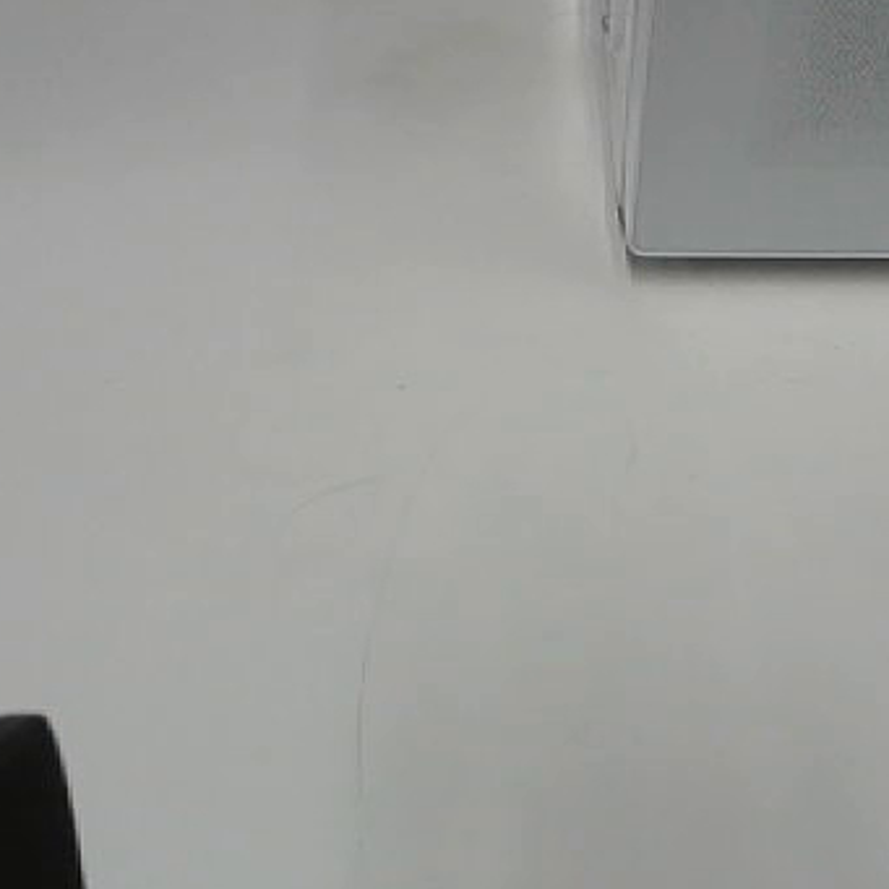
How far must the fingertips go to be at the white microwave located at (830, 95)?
403 millimetres

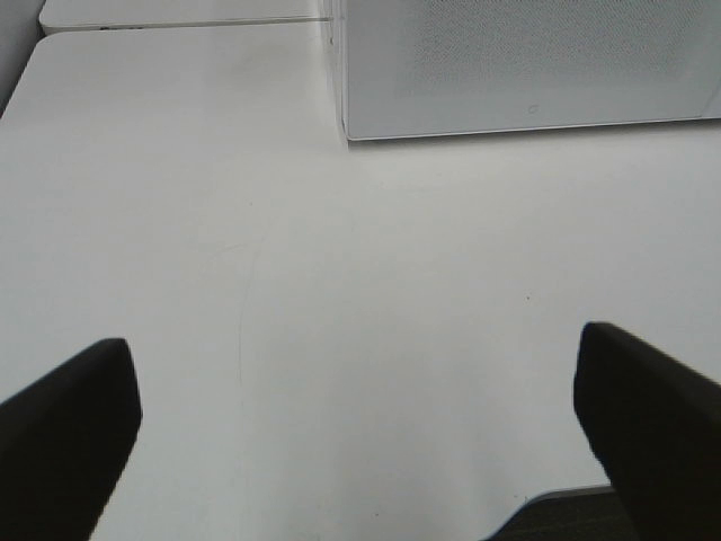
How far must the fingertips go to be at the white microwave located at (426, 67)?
399 millimetres

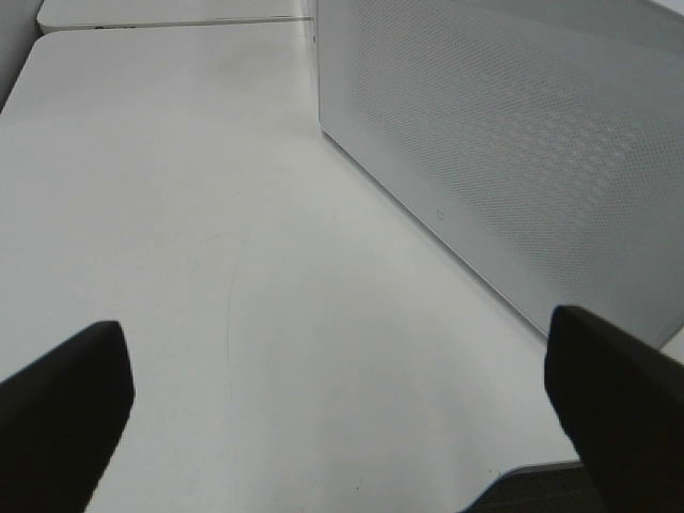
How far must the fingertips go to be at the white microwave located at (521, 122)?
245 millimetres

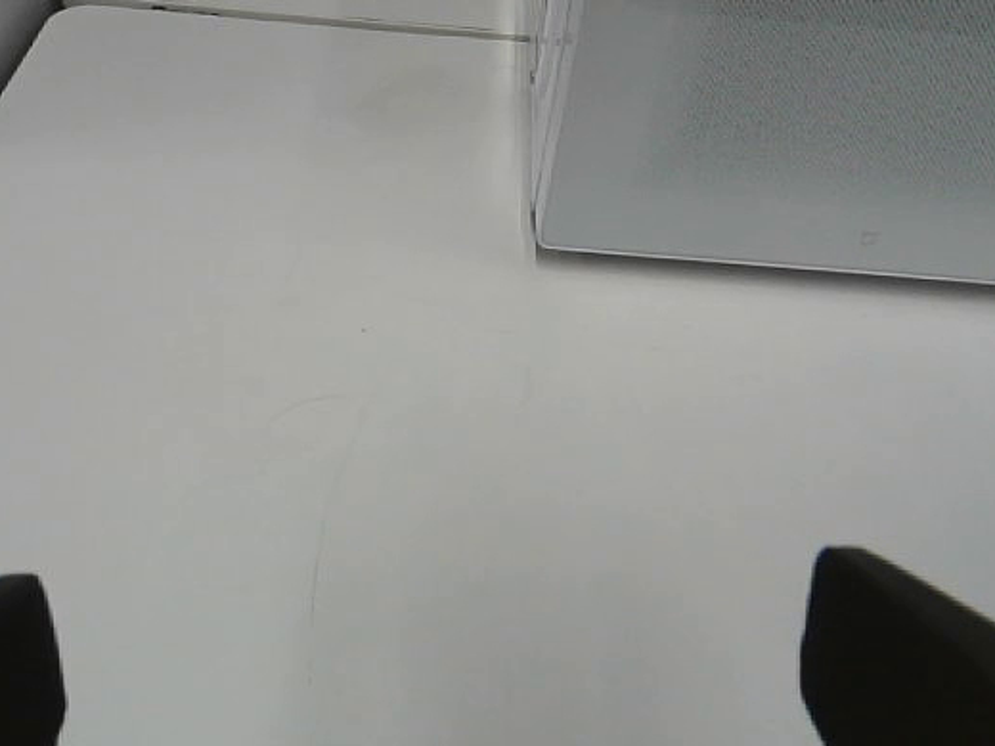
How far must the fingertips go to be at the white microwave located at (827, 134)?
443 millimetres

